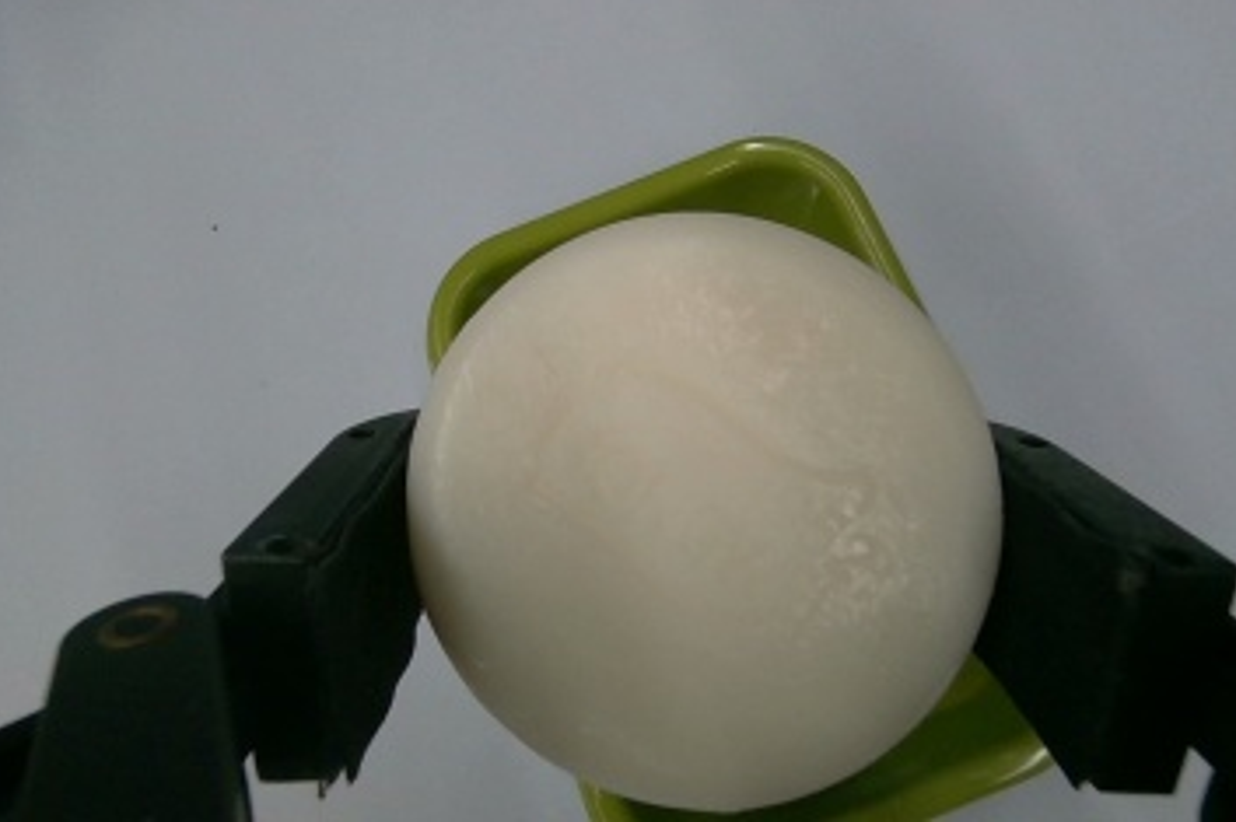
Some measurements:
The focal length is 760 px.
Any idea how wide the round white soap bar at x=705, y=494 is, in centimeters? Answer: 6.0cm
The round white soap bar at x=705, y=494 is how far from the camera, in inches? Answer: I'd estimate 2.8in.
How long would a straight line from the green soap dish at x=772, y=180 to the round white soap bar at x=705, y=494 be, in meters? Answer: It comes to 0.103m.
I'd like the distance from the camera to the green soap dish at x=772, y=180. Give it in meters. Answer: Approximately 0.156m.
